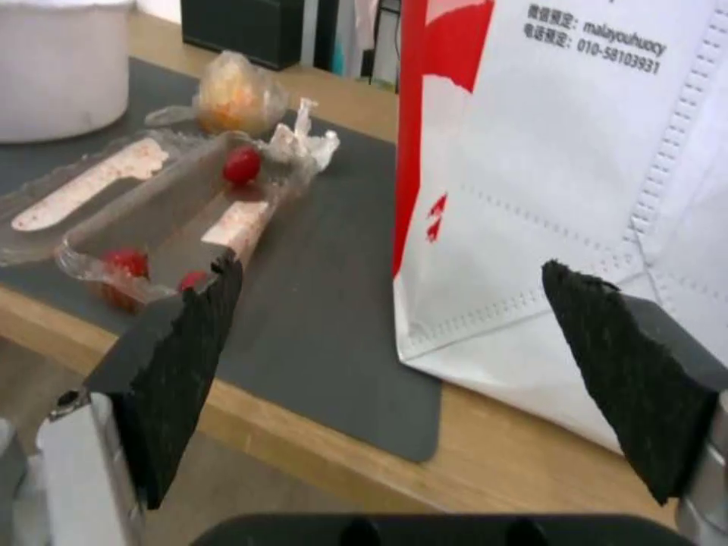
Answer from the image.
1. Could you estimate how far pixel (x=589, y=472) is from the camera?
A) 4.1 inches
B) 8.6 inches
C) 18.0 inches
B
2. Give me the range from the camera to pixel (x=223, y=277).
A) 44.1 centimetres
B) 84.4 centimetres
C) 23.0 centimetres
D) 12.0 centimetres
D
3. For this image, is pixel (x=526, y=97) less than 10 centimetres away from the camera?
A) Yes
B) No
B
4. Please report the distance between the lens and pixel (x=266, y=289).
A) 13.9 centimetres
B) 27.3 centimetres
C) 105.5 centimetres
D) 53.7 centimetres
B
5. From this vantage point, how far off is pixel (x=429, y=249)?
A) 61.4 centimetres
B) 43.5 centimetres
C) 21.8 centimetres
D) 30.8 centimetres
C
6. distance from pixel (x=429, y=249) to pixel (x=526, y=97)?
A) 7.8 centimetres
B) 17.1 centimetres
A
